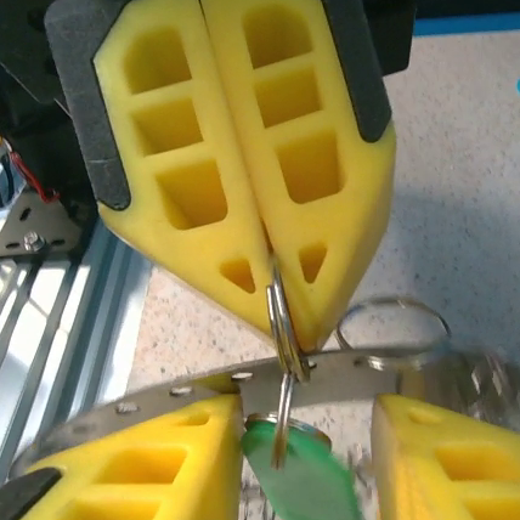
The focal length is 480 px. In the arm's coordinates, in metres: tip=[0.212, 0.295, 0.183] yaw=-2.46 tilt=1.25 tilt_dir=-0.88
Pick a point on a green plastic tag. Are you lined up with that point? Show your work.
Green plastic tag: at (311, 492)
Going straight down, the gripper lands at: (307, 418)
Error right in the image ≈ 0.000 m
Error up in the image ≈ -0.010 m
Image right, in the arm's axes = (cos(yaw), sin(yaw)) = (cos(-2.46), sin(-2.46)) = (-0.777, -0.630)
Image up, in the arm's axes = (-sin(yaw), cos(yaw)) = (0.630, -0.777)
Move = error right · image right + error up · image up = 0.000 · (-0.777, -0.630) + (-0.010) · (0.630, -0.777) = (-0.006, 0.008) m
New position = tip + move = (0.212, 0.295) + (-0.006, 0.008) = (0.206, 0.303) m
Length of the move = √((-0.006)² + 0.008²) = 0.010 m
Lined up (within 0.02 m)? 0.010 < 0.02, so yes
